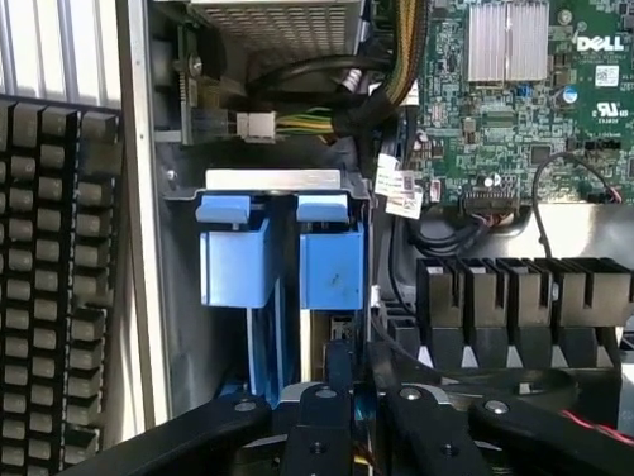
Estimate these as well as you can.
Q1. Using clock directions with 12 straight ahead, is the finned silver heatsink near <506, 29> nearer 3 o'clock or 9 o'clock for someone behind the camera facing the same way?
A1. 3 o'clock.

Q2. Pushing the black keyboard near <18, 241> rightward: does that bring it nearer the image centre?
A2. Yes.

